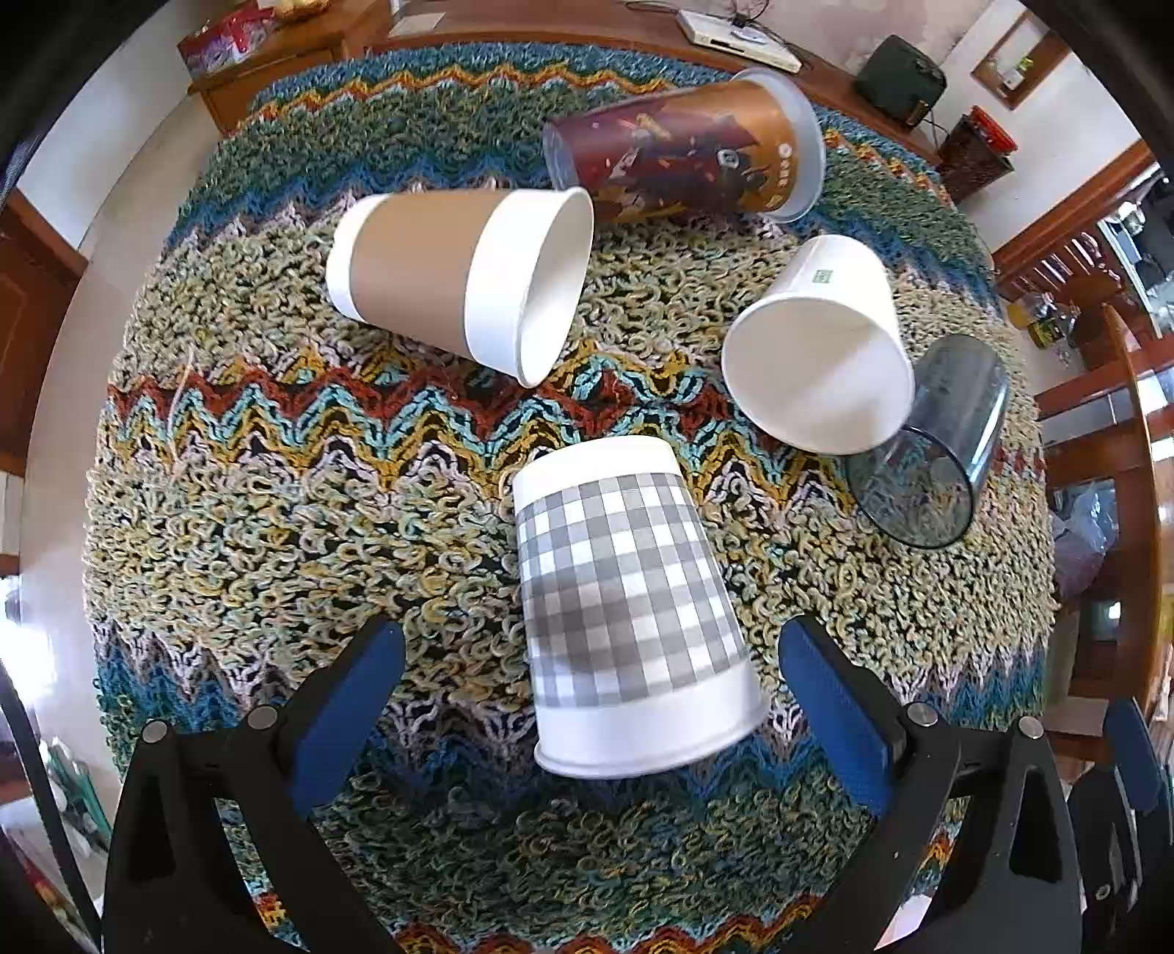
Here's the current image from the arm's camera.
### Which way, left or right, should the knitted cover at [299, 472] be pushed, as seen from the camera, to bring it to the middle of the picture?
Right

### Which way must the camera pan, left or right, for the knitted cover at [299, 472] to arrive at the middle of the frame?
Left

